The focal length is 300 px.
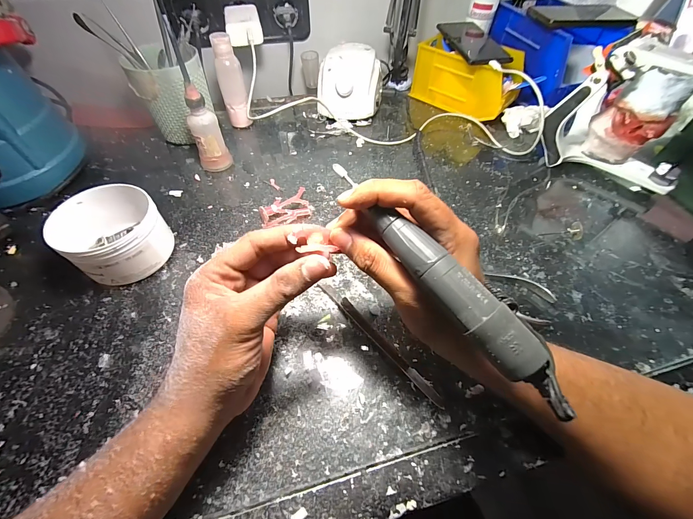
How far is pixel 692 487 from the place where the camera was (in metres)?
0.182

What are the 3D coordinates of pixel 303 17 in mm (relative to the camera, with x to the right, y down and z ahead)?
(-73, -413, 508)

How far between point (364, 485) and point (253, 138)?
0.479 metres

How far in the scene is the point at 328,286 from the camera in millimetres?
313

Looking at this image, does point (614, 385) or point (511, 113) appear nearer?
point (614, 385)

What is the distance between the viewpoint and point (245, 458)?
0.746 ft

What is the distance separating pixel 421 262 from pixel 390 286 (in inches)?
1.14

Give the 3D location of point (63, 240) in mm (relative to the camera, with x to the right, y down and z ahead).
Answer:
(-285, -19, 300)

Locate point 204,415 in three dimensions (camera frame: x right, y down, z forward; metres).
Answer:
(-0.086, 0.094, 0.180)

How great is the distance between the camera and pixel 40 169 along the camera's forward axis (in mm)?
367

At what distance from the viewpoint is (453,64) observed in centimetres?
49.6

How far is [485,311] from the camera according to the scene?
159 mm

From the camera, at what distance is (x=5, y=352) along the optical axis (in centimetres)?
27.0

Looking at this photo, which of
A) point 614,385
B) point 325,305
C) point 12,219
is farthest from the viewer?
point 12,219

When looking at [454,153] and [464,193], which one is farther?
[454,153]

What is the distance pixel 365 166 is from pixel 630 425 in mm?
386

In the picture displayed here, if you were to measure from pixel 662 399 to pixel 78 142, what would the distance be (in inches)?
26.94

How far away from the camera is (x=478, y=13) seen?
0.543 m

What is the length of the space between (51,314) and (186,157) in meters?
0.263

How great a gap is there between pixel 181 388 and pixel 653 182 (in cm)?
59.4

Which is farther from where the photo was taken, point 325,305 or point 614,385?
point 325,305

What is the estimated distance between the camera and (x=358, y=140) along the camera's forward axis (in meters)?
0.477

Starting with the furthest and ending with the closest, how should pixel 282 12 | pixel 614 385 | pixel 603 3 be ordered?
pixel 603 3 → pixel 282 12 → pixel 614 385
